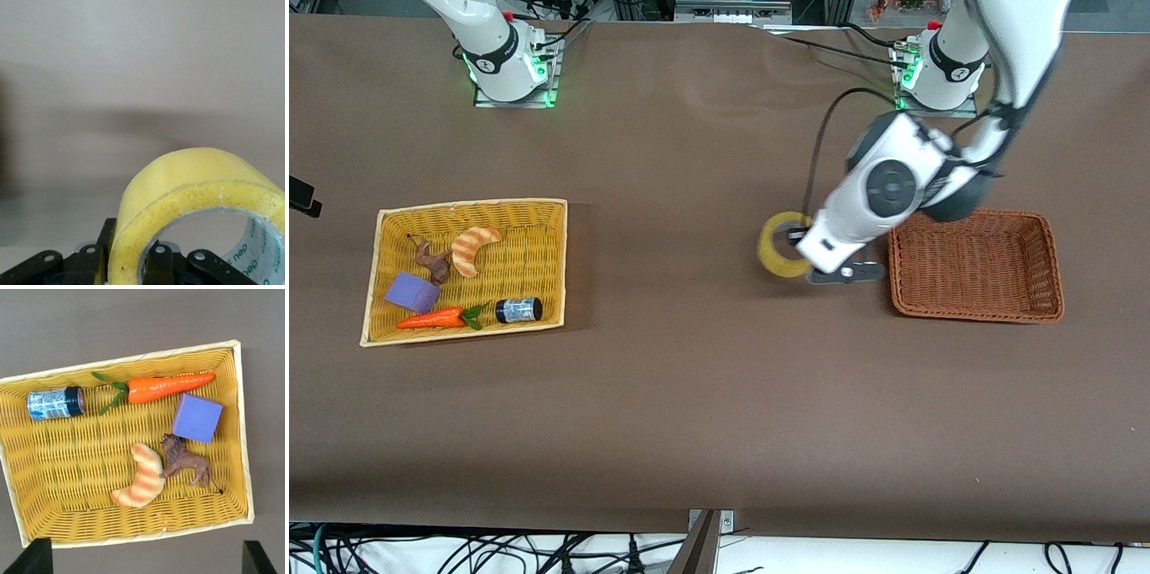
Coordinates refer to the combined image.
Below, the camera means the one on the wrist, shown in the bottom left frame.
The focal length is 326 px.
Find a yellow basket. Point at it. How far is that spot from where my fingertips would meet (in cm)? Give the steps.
Where the fingertips would meet: pixel (150, 547), depth ≈ 16.4 cm
Yellow basket: pixel (7, 452), depth ≈ 51.2 cm
Ahead = object depth − fingertip depth = 51.2 − 16.4 = 34.8 cm
Right of the fingertips ≈ -25.0 cm
Down from the fingertips ≈ -2.3 cm
Total distance = √(ahead² + right² + down²) = √(34.8² + (-25.0)² + (-2.3)²) = 42.9 cm
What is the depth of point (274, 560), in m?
0.607
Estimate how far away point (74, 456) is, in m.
0.564
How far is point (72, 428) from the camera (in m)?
0.554
